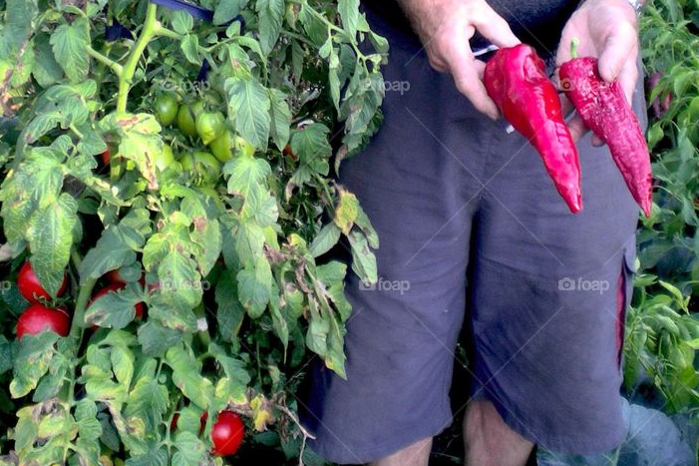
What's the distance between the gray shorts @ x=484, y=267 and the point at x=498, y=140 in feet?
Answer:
That's roughly 0.5 ft.
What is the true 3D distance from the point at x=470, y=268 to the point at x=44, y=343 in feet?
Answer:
My estimate is 1.6 ft.
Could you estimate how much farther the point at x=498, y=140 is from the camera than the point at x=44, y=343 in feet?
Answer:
Just about 0.7 ft.
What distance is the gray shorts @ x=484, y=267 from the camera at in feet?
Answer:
5.1 ft from the camera.
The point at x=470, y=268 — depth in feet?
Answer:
Somewhere near 5.2 ft.
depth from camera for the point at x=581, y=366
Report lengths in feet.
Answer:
About 5.0 ft from the camera.
